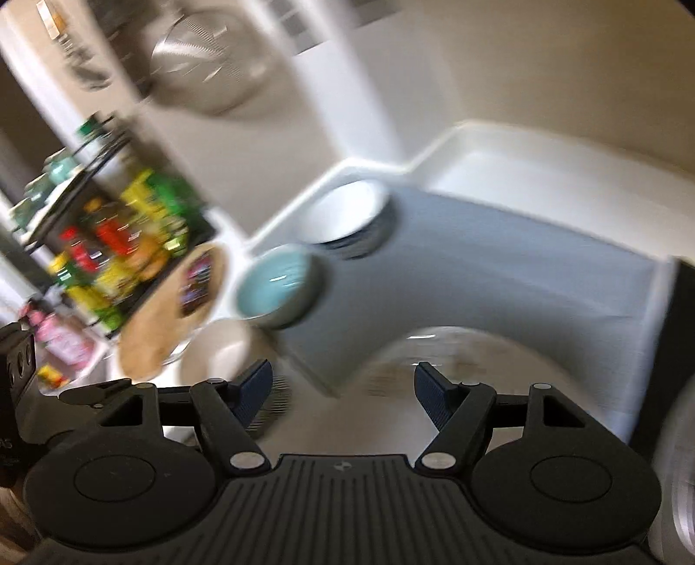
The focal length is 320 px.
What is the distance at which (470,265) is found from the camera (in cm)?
33.5

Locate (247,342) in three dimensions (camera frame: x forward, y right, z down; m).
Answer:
(0.354, -0.108, 0.062)

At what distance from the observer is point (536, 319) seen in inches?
10.18

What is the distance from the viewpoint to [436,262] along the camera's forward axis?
1.187ft

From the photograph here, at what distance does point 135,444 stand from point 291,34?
0.483m

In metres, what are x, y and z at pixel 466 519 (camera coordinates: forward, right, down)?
(0.039, 0.020, 0.037)

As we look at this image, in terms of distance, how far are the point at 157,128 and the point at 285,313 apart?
31.2cm

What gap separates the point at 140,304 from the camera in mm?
686

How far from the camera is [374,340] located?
0.335 meters

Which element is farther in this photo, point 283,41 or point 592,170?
point 283,41

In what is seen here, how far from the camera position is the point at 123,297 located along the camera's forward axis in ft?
2.179

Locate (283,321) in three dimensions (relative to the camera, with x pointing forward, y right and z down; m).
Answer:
(0.402, -0.074, 0.042)

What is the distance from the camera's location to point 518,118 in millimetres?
364

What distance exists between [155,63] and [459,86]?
429 millimetres

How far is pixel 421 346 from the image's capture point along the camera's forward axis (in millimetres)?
258

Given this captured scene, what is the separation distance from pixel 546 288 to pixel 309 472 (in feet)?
0.992

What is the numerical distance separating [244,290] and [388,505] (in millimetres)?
426

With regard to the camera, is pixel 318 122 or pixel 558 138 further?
pixel 318 122

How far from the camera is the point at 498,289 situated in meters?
0.300

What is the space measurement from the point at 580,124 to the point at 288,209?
46.1cm

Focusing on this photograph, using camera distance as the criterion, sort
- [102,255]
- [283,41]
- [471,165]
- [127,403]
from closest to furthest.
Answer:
[127,403]
[283,41]
[471,165]
[102,255]

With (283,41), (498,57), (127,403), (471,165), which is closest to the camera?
(127,403)

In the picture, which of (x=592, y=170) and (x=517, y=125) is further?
(x=517, y=125)
